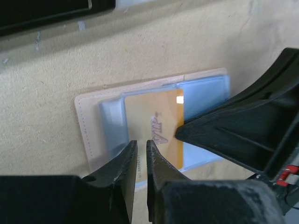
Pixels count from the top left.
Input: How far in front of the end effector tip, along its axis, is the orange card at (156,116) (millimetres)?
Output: Still 25 millimeters.
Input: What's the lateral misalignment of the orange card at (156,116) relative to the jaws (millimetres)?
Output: It's 13 millimeters to the right.
